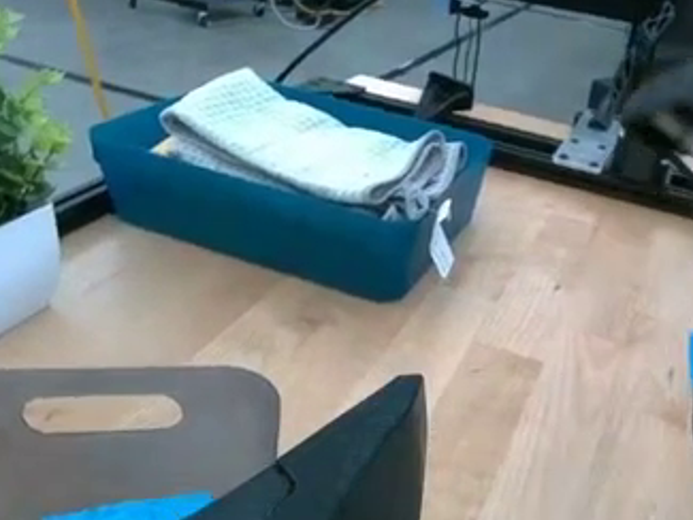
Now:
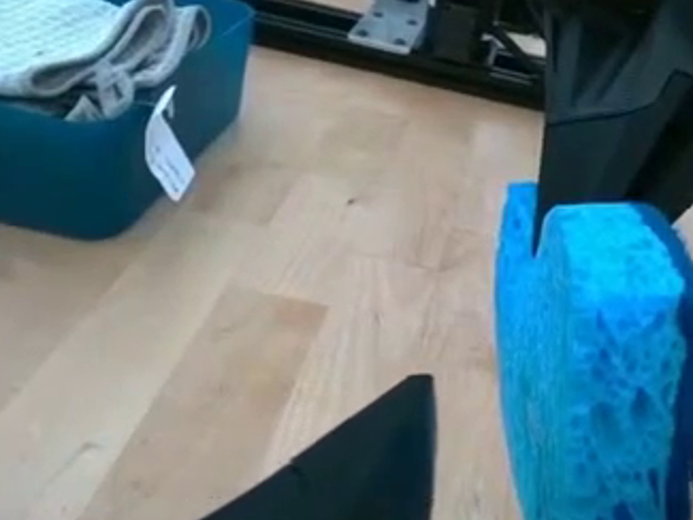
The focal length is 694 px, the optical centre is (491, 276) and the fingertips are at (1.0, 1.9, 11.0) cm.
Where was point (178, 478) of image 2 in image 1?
[451, 461]
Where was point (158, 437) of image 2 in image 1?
[436, 434]
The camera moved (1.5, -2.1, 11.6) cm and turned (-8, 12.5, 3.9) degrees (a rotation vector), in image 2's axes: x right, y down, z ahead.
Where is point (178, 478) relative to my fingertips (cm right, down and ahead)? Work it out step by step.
Match in image 1: (451, 461)
Lens distortion: small
With the camera's turn undone = (451, 461) rotated by (8, -12.5, -3.9) degrees = (308, 372)
Disparity in x = 308 - 178 = 130 px
Pixels from centre = 308 - 491 = -183 px
Depth = (focal length * move right - pixels from centre * move ahead) / disparity = (694 * 1.5 - (-183) * 11.6) / 130 = (1041 - (-2122.8)) / 130 = 3163.8 / 130 = 24.3 cm
Right of the camera = (x - centre x) * depth / focal length = (178 - 491) * 24.3 / 694 = -11.0 cm
Down from the camera = (y - centre y) * depth / focal length = (478 - 276) * 24.3 / 694 = 7.1 cm
From the fingertips = (right, down, depth) - fingertips = (-11.0, 7.1, 24.3) - (1.0, 1.9, 11.0) = (-12.0, 5.2, 13.3) cm
Between the fingers? no
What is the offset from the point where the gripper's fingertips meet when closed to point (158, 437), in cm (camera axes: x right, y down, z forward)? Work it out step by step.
Match in image 1: (436, 434)
Lens distortion: small
With the camera's turn undone = (436, 434) rotated by (8, -12.5, -3.9) degrees = (289, 347)
Disparity in x = 289 - 158 = 131 px
Pixels from centre = 289 - 491 = -202 px
Depth = (focal length * move right - pixels from centre * move ahead) / disparity = (694 * 1.5 - (-202) * 11.6) / 131 = (1041 - (-2343.2)) / 131 = 3384.2 / 131 = 25.8 cm
Right of the camera ≈ -12.5 cm
Down from the camera ≈ 6.1 cm
From the fingertips = (right, down, depth) - fingertips = (-12.5, 6.1, 25.8) - (1.0, 1.9, 11.0) = (-13.5, 4.2, 14.8) cm
Between the fingers? no
